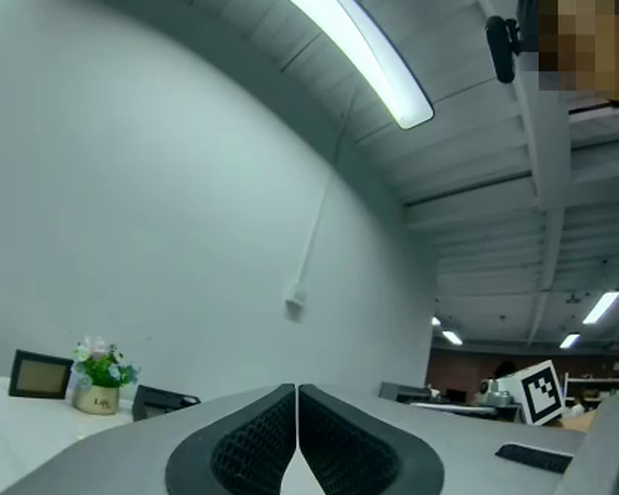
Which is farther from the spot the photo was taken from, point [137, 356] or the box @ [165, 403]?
Point [137, 356].
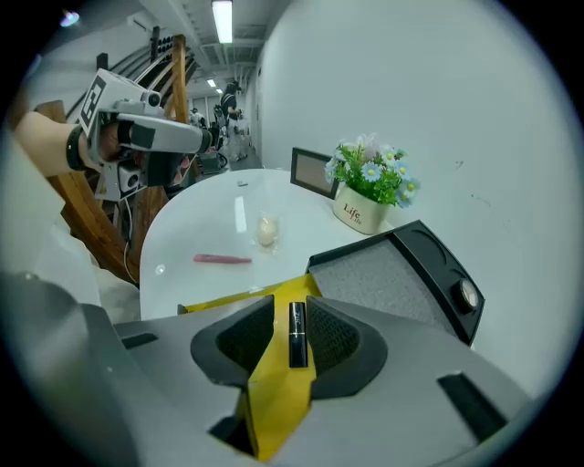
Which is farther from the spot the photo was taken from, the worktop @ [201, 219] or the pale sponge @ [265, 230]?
The worktop.
